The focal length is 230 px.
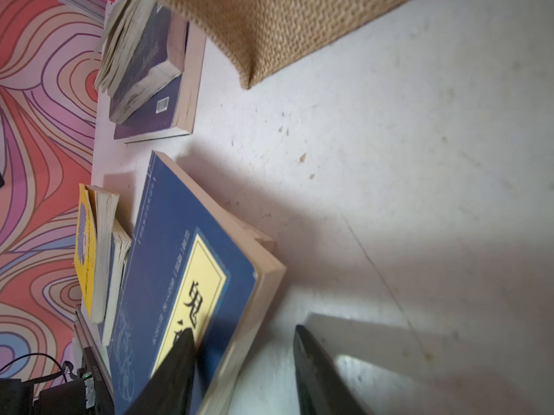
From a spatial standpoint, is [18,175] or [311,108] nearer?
[311,108]

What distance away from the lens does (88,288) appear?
0.848 ft

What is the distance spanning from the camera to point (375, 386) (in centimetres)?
8.1

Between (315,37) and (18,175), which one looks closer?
(315,37)

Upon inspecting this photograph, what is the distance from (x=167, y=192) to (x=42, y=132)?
2.054ft

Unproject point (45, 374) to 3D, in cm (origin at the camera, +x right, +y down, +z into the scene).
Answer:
(-54.3, 36.7, 47.6)

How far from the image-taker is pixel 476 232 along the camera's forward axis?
0.068 m

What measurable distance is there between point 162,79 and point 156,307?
163 millimetres

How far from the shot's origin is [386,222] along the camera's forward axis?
0.268 ft

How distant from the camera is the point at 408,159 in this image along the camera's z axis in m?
0.079

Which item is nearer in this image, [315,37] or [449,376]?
[449,376]

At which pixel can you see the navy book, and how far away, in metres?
(169, 230), 0.131 metres

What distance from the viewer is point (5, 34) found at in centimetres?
44.0

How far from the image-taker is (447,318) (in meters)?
0.071

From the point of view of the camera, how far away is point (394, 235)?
80 millimetres

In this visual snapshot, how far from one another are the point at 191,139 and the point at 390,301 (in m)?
0.163

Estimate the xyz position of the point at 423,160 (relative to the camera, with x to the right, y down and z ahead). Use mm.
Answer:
(43, -13, 76)
